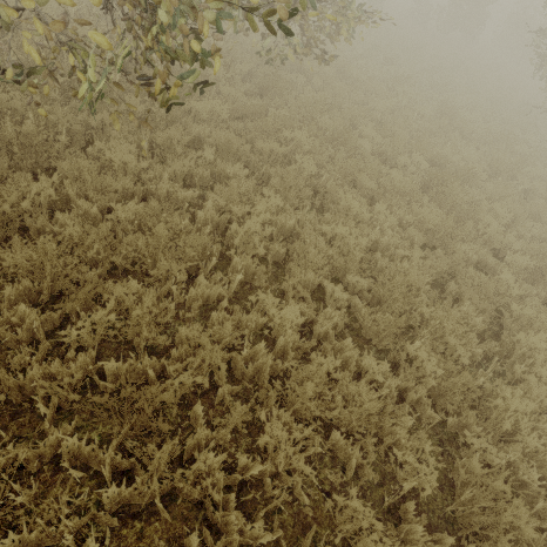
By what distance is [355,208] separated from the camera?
589cm

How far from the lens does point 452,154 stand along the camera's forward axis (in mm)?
9425

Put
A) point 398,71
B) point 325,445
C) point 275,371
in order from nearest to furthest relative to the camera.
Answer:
point 325,445
point 275,371
point 398,71

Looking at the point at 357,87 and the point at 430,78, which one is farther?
the point at 430,78

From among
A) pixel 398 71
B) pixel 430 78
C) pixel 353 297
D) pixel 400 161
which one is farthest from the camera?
pixel 430 78

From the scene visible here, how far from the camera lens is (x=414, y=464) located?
3506 mm

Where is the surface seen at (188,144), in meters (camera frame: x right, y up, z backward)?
(-1.59, 2.44, -6.92)

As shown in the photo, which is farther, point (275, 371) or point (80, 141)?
point (80, 141)

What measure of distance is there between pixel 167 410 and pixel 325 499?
162 centimetres

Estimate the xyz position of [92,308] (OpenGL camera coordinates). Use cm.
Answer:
(-186, -34, -399)

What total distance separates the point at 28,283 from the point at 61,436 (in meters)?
1.58

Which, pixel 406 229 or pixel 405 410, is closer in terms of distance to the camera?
pixel 405 410

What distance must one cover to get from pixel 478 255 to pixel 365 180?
2.42 metres

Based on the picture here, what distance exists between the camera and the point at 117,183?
505cm

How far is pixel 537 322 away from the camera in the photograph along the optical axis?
5.22 meters

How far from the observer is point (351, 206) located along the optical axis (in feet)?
19.4

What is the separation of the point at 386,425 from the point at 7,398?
3461 mm

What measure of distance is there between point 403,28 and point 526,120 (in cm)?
1393

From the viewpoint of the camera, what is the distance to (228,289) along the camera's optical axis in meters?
4.82

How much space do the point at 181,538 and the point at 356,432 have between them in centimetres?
184

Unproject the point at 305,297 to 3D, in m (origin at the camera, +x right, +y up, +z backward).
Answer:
(0.44, -0.30, -5.05)

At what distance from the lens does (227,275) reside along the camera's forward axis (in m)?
4.98

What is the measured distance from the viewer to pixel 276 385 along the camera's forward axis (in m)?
3.75
